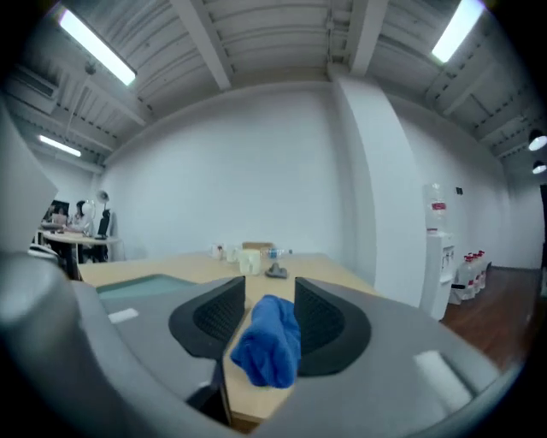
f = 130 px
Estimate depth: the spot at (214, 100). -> ~140.9 centimeters
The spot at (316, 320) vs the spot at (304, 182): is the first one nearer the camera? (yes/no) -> Yes
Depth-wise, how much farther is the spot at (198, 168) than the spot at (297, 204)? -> ~27.0 centimeters
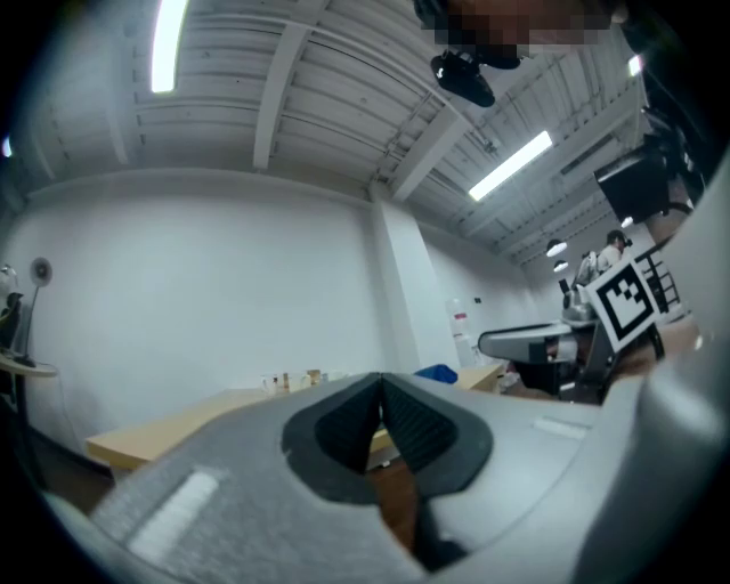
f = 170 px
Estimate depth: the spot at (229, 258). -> ~107.4 centimeters
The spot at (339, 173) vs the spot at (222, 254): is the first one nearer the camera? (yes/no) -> No
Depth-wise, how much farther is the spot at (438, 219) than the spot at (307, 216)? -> ~123.9 centimeters
